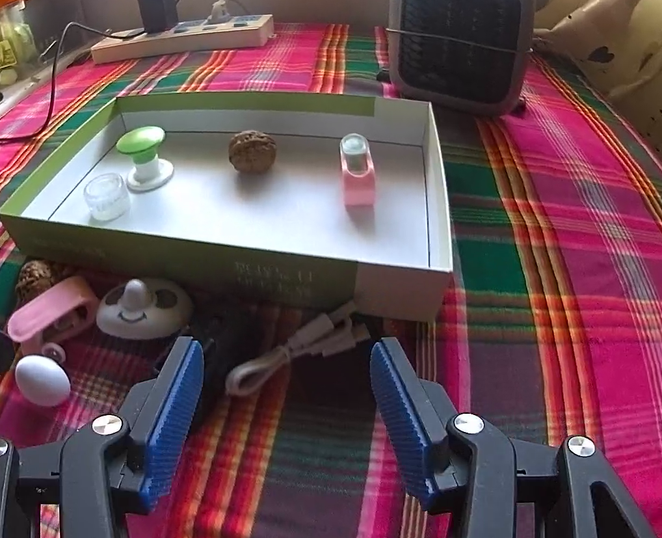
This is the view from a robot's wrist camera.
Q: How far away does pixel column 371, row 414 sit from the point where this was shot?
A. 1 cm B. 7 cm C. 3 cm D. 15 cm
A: D
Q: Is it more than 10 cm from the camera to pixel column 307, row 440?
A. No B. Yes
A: B
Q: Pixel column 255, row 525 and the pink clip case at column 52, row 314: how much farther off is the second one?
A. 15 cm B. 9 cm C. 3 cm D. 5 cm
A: C
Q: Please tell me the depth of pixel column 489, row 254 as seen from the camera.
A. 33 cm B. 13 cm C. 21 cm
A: C
